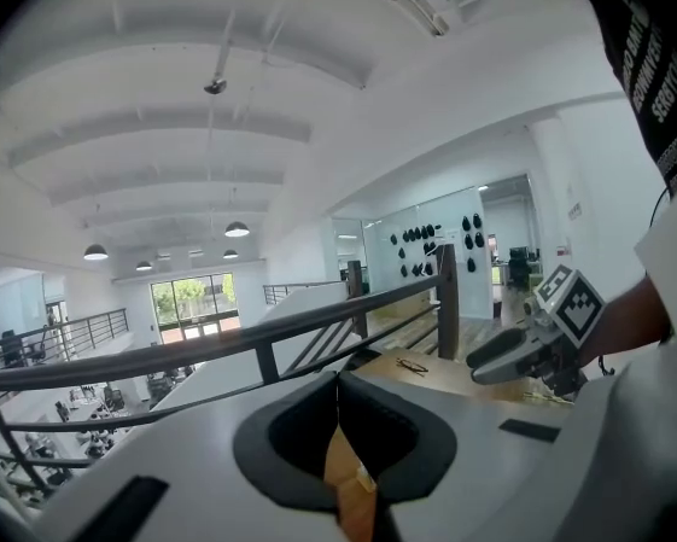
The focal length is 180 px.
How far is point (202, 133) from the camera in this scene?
2.188 metres

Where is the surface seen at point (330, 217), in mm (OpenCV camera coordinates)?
(-173, -1115, 3748)

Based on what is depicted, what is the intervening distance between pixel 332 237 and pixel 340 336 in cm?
208.5

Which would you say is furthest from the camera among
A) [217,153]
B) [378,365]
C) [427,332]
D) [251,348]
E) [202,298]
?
[202,298]

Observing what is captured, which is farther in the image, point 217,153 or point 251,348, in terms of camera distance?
point 217,153

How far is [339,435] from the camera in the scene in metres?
0.386

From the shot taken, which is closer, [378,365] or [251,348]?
[251,348]

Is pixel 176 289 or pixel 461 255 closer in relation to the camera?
pixel 461 255

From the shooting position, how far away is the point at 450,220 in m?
3.141

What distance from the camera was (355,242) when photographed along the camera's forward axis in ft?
14.770

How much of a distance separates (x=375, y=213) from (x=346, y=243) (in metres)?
1.003

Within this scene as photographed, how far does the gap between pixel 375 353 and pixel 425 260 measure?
7.809 feet

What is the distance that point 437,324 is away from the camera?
1425 mm

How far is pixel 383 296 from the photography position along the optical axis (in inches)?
37.47

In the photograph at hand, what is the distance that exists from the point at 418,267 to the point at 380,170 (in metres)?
2.467

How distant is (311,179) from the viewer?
321.4 cm

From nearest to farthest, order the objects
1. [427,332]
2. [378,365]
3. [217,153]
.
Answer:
[378,365]
[427,332]
[217,153]

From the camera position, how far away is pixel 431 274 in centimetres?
363.2

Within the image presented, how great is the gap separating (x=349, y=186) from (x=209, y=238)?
5003 millimetres

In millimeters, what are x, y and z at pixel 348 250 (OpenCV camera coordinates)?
(236, -503, 4431)

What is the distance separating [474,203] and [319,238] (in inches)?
117.12

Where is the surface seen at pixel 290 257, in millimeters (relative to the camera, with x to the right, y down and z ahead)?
(-1264, -357, 4684)

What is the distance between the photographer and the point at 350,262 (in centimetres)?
269.9
